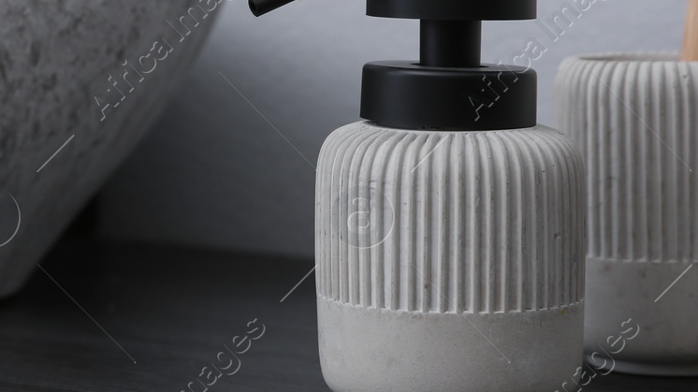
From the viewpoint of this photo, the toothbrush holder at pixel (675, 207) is 69 centimetres away.
